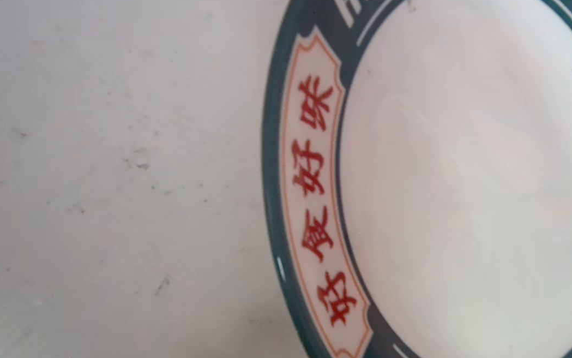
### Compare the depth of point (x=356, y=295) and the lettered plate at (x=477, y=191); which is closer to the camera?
point (x=356, y=295)

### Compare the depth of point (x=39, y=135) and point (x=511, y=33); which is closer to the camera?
point (x=39, y=135)

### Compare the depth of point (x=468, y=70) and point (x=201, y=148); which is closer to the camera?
point (x=201, y=148)

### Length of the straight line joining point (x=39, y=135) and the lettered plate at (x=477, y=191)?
5.5 in

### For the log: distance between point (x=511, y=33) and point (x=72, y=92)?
6.3 in

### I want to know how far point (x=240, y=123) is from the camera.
4.6 in

